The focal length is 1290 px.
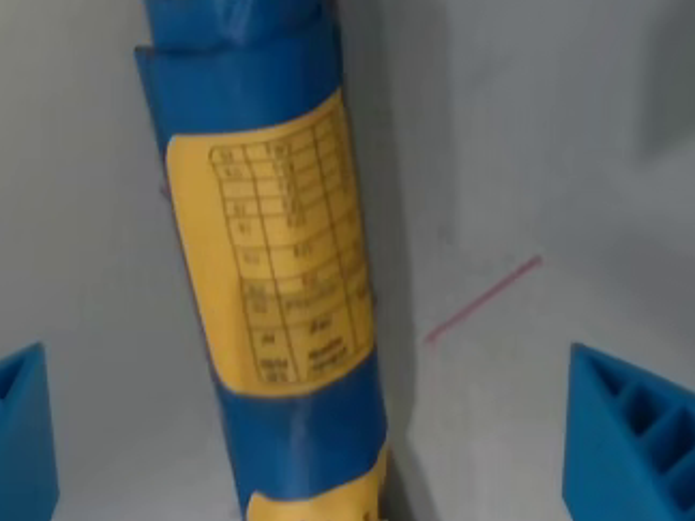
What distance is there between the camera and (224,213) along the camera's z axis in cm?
22.6

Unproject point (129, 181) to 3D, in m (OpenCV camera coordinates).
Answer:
(-0.042, -0.015, 0.253)

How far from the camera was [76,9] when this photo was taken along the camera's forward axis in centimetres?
24.2

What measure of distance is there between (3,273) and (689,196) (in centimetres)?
13.6

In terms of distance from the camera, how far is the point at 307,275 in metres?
0.225

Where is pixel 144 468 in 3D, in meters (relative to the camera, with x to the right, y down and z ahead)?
(-0.043, 0.045, 0.274)

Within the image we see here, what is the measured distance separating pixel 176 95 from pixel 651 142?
0.092 metres

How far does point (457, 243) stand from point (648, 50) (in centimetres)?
5.0

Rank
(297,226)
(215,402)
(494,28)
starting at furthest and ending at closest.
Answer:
1. (215,402)
2. (494,28)
3. (297,226)

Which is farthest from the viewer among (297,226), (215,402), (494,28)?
(215,402)

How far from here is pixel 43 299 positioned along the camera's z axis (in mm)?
261

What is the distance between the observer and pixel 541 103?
0.249 m

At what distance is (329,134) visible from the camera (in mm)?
222

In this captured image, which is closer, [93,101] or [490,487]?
[93,101]

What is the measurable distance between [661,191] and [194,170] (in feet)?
0.303

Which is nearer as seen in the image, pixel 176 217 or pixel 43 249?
pixel 176 217

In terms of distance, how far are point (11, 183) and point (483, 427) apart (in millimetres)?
108

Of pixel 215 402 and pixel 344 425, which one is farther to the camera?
pixel 215 402

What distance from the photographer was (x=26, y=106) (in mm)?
247

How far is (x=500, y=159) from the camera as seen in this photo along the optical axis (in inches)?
9.94

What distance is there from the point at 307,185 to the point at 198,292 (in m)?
0.032

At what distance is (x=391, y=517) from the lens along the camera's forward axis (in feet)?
0.918

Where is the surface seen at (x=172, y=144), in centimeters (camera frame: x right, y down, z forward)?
(-3.0, -2.0, 22.7)
